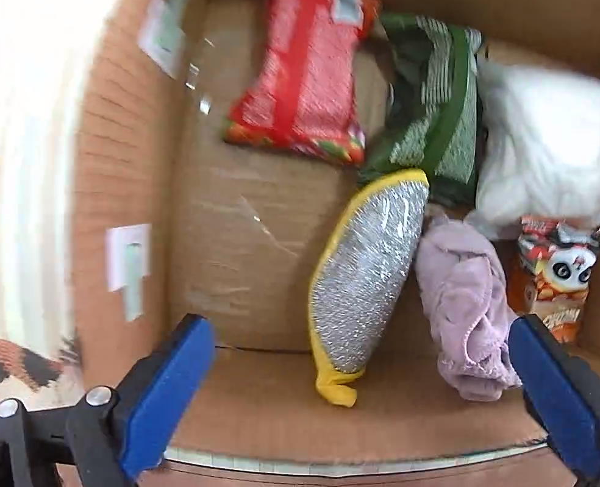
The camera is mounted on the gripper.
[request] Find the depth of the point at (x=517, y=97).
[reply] The camera is 0.181 m from the point at (x=517, y=97).
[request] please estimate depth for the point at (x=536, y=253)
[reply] I'd say 0.196 m.
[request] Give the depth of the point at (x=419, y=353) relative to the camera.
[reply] Somewhere near 0.248 m.
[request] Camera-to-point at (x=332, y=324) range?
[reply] It's 0.197 m away.
